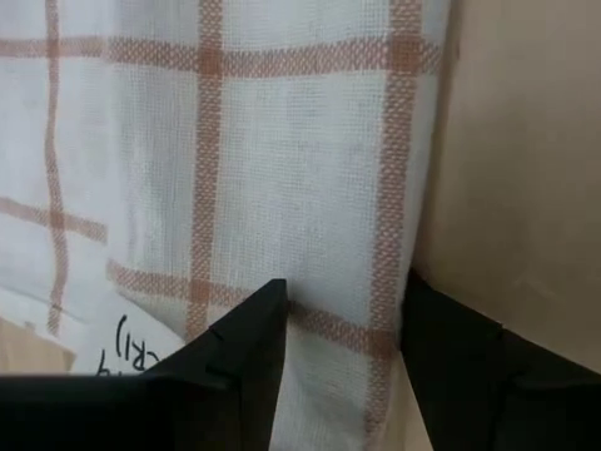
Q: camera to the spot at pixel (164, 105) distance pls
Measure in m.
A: 0.12 metres
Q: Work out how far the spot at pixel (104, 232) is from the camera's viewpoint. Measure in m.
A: 0.14 metres
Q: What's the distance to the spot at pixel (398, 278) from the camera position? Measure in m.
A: 0.10 metres
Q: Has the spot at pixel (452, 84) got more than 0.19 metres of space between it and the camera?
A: no
